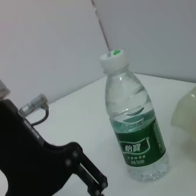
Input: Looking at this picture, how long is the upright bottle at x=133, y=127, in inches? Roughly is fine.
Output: 7in
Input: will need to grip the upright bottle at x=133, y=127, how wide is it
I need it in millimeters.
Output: 59mm
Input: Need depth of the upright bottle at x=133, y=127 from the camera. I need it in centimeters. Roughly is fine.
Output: 45cm
